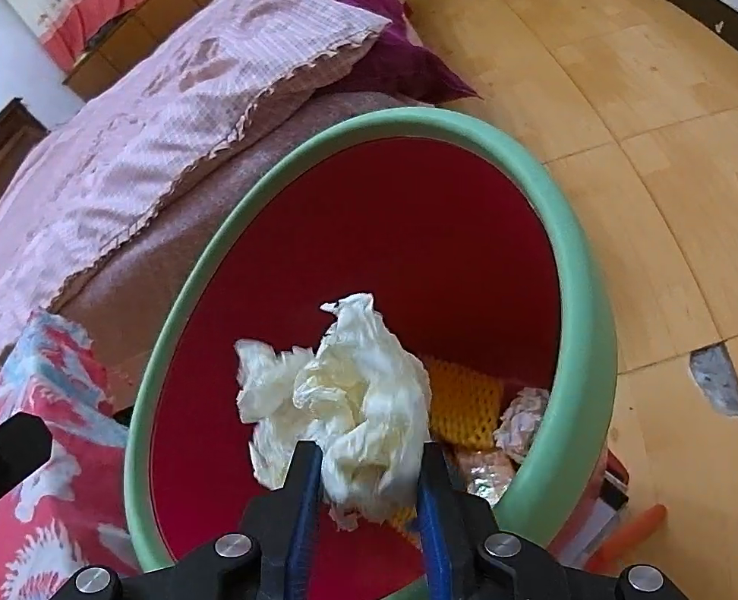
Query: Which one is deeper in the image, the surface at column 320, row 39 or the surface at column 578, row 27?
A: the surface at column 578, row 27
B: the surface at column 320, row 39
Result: A
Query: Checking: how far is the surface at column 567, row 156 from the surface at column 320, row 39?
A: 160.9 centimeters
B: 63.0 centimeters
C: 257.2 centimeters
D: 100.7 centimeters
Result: B
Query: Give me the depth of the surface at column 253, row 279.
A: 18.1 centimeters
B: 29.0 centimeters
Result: B
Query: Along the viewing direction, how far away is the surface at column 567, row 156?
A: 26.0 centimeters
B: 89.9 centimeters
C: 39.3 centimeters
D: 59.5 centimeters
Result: B
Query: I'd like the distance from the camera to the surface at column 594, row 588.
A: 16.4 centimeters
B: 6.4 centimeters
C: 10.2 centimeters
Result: B
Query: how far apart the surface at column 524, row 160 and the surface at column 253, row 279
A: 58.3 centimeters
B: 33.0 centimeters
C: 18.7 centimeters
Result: C
